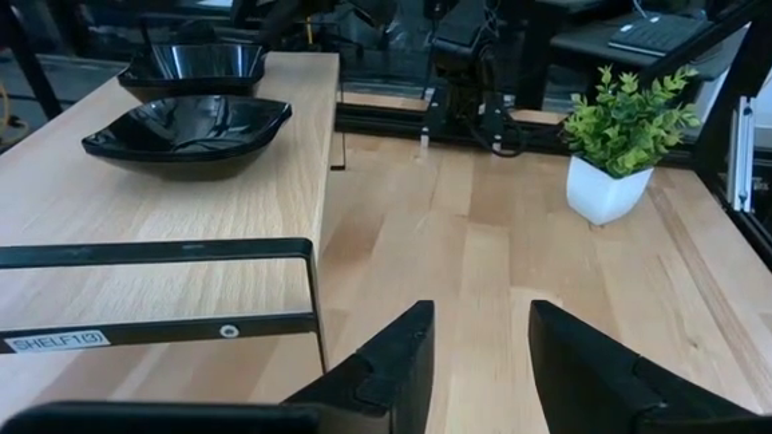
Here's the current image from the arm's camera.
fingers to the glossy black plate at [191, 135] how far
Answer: 22.3 centimeters
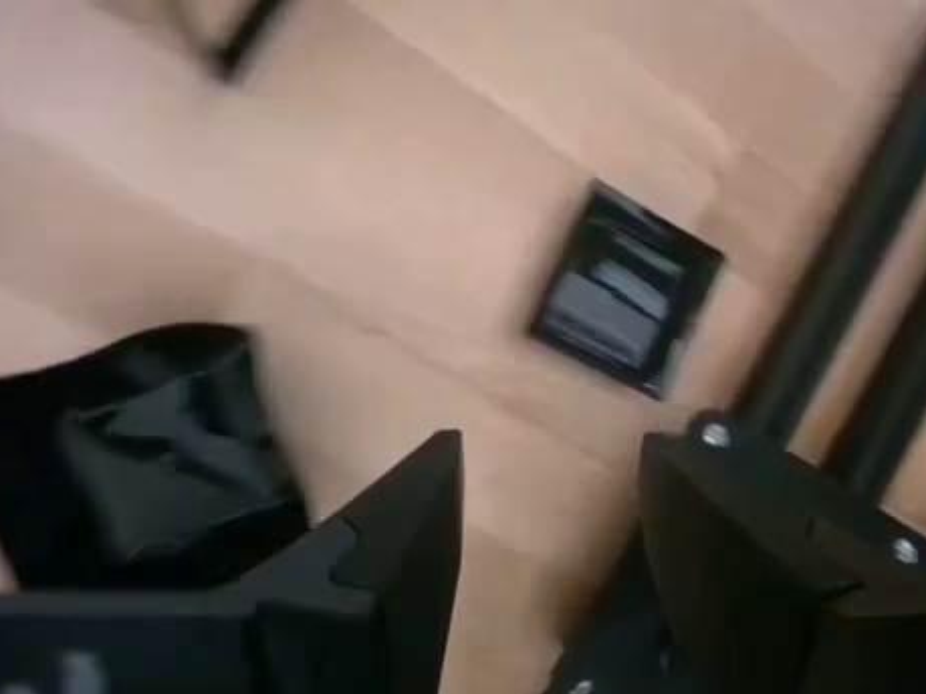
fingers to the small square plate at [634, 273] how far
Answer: 16.5 centimeters
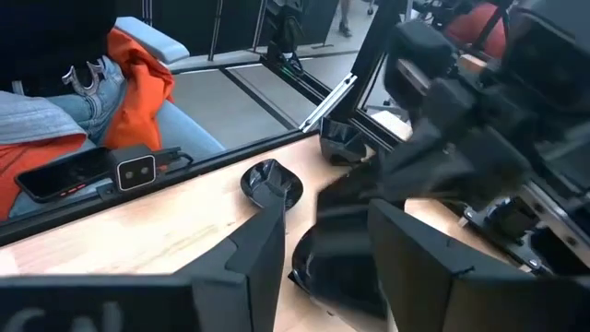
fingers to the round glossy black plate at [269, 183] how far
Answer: 38.7 centimeters
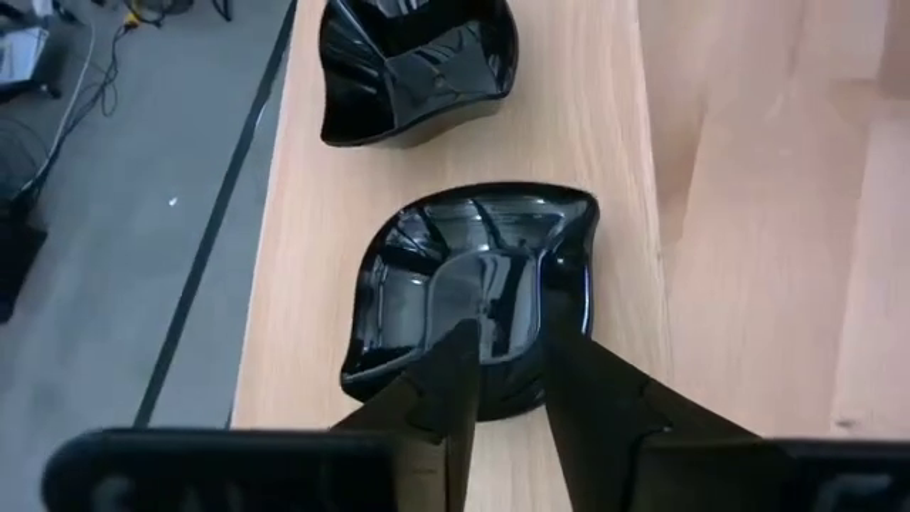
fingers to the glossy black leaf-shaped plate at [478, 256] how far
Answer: 5.8 centimeters
